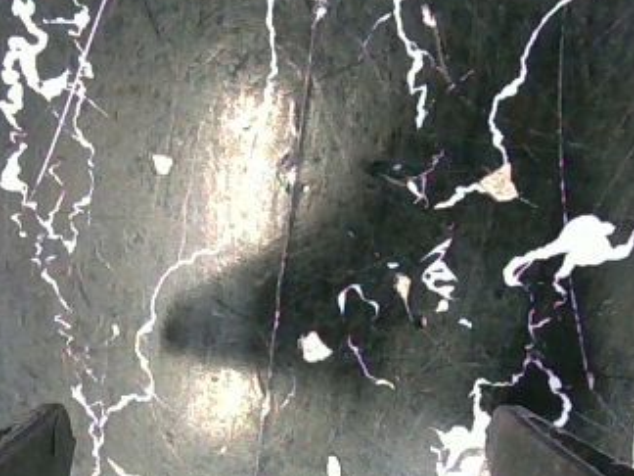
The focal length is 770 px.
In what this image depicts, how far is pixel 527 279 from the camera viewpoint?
0.469 ft

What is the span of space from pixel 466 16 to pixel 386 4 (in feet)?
0.046

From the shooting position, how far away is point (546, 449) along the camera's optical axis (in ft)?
0.383

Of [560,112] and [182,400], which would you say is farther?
[182,400]

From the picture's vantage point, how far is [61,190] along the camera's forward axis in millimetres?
165

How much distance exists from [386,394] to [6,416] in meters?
0.097

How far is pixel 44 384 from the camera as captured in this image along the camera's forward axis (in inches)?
7.04

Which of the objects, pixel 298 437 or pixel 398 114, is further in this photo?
pixel 298 437

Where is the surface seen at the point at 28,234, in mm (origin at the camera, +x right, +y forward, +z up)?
(-65, 170, 1)

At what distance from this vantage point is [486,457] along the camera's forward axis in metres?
0.153

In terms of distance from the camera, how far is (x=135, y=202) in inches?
6.35

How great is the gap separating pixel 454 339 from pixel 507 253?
0.020 meters

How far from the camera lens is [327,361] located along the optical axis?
15.7 cm

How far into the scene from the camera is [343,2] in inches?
5.56

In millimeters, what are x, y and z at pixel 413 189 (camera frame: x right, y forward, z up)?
(18, 145, 9)

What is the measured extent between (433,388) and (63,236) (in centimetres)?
8.6

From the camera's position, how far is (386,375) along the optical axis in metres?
0.154

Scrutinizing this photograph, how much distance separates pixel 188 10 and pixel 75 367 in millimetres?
84

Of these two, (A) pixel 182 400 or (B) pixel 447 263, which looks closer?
(B) pixel 447 263

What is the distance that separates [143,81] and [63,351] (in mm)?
66

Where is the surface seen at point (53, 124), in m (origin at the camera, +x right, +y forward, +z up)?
(-0.055, 0.162, 0.024)
